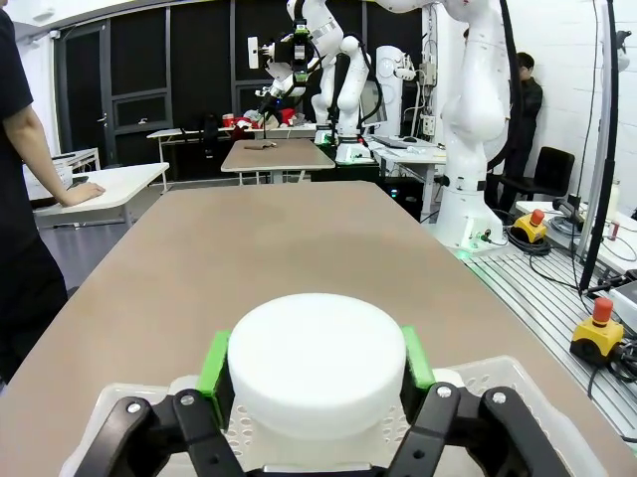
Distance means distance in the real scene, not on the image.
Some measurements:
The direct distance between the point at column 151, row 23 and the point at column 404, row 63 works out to 3.02 meters.
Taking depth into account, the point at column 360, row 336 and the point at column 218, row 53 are 4.40 meters apart.
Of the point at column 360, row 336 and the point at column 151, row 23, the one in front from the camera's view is the point at column 360, row 336.
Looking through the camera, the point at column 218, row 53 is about 3.69 meters away.
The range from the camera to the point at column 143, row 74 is 3.65 meters.
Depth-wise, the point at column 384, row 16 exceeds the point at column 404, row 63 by 1.27 meters.
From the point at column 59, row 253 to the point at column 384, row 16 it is 4.56 meters.
